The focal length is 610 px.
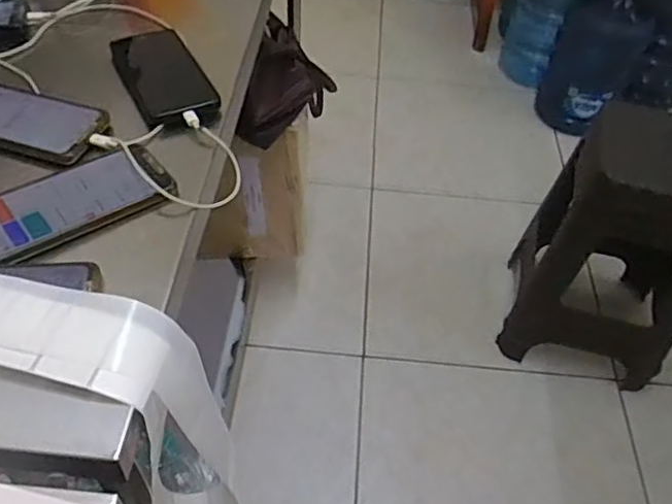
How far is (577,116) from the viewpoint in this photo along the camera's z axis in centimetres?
206.8

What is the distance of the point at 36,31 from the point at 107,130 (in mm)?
234

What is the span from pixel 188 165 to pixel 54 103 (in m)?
0.15

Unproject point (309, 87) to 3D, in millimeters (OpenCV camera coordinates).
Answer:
(-49, -303, 1159)

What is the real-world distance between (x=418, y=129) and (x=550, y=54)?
0.54m

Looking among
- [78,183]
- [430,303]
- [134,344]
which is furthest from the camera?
[430,303]

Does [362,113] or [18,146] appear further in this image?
[362,113]

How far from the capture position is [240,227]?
1.34 metres

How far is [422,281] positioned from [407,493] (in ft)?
1.96

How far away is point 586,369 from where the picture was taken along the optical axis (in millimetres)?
1379

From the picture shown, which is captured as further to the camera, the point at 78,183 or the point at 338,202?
the point at 338,202

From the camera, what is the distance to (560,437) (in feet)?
4.15

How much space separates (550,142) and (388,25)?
3.022 ft

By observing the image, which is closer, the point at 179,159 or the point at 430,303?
the point at 179,159

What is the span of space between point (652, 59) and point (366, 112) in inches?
36.50

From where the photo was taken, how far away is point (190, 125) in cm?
63.5

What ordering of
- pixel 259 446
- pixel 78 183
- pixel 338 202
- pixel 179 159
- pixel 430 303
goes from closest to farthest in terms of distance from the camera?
pixel 78 183, pixel 179 159, pixel 259 446, pixel 430 303, pixel 338 202

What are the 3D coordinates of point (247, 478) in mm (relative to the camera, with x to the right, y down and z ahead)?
(-183, 469, 1223)

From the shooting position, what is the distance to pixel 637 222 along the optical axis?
1190 millimetres

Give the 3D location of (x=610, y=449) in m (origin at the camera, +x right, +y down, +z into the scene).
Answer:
(0.582, 0.420, 1.265)

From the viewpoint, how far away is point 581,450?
125.7 cm

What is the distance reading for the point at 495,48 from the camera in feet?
8.03

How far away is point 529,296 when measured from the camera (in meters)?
1.40
